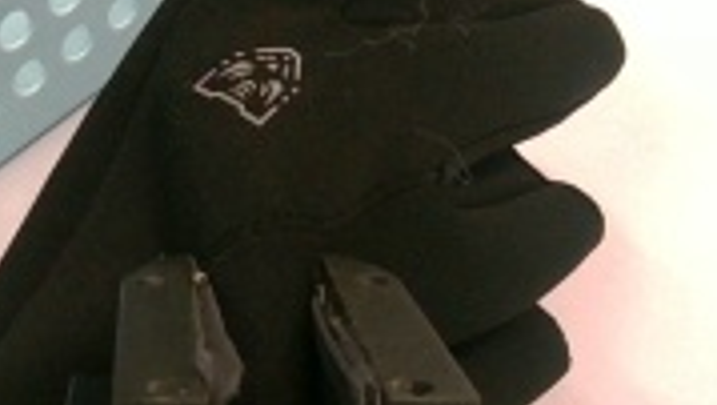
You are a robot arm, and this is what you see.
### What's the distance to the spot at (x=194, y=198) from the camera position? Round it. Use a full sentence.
The distance from the camera to the spot at (x=194, y=198) is 4 inches.

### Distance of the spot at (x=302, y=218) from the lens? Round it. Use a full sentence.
In camera coordinates, the spot at (x=302, y=218) has a depth of 4 inches.

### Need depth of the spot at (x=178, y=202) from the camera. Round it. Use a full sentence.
The spot at (x=178, y=202) has a depth from the camera of 4 inches.

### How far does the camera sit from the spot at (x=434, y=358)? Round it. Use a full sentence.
From the lens, the spot at (x=434, y=358) is about 3 inches away.

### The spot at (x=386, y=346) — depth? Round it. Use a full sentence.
Relative to the camera, the spot at (x=386, y=346) sits at a depth of 3 inches.

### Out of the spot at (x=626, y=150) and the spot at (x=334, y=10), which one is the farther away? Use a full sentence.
Between the spot at (x=626, y=150) and the spot at (x=334, y=10), the one lying at greater depth is the spot at (x=626, y=150).

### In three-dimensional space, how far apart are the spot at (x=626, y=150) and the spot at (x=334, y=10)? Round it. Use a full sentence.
Between the spot at (x=626, y=150) and the spot at (x=334, y=10), the distance is 5 inches.

